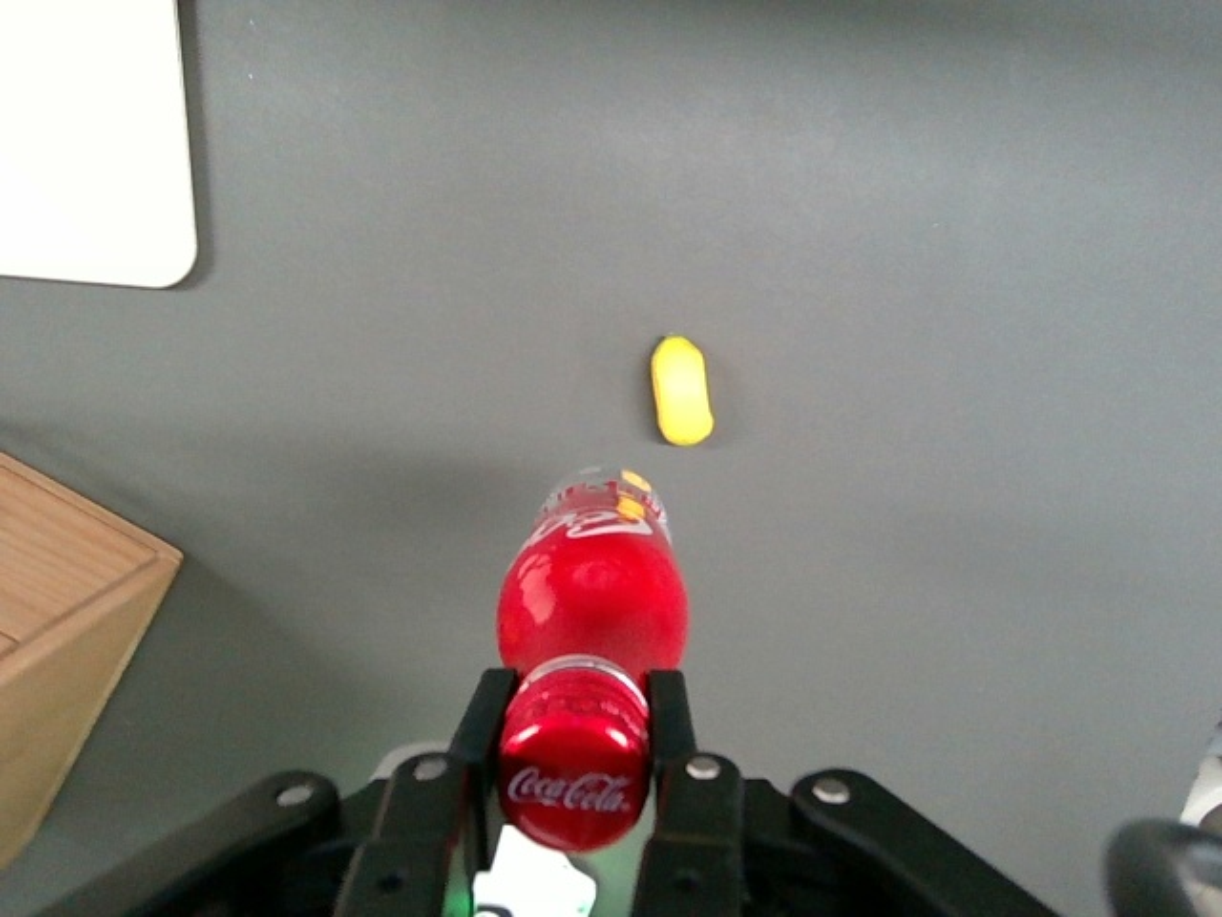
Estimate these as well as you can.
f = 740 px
1. Exceeds 13mm in width: the red cap?
yes
2. Depth estimate for the red cap, please. (in mm)
120
3. How far is the coke bottle at (592, 612) to the red cap at (575, 740) in mm?
50
